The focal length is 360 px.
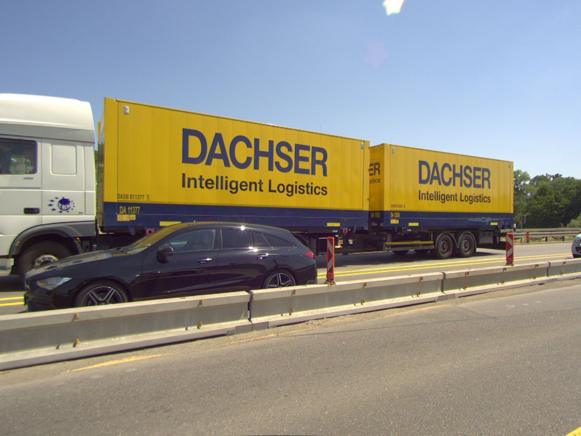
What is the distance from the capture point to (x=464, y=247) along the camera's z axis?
1456 cm

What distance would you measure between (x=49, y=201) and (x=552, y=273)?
11.8m

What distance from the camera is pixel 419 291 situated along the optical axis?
258 inches

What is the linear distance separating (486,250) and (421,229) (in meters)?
4.62

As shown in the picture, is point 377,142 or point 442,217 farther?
point 442,217

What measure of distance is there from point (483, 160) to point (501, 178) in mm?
1468

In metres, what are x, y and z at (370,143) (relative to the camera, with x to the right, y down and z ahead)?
(2.60, -2.33, 11.74)

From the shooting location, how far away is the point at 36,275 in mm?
8627

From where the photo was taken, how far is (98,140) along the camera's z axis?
7.71 m

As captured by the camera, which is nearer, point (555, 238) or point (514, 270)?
point (514, 270)

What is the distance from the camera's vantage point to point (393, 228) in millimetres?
13668

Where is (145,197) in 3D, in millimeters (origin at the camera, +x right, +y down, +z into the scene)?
(-3319, -458, 8135)

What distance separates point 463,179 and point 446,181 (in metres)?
1.07

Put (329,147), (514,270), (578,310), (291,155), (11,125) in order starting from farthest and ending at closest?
(329,147) → (291,155) → (514,270) → (11,125) → (578,310)

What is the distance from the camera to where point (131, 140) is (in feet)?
26.3

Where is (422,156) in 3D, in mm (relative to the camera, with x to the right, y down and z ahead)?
(4838, -2143, 13194)

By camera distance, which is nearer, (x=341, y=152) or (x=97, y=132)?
(x=97, y=132)

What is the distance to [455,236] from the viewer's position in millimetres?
14418

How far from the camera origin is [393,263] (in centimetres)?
1172

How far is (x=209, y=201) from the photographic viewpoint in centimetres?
898

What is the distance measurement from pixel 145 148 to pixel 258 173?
9.66ft

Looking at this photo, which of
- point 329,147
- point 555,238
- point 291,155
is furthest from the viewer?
point 555,238

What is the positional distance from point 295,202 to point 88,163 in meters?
5.31
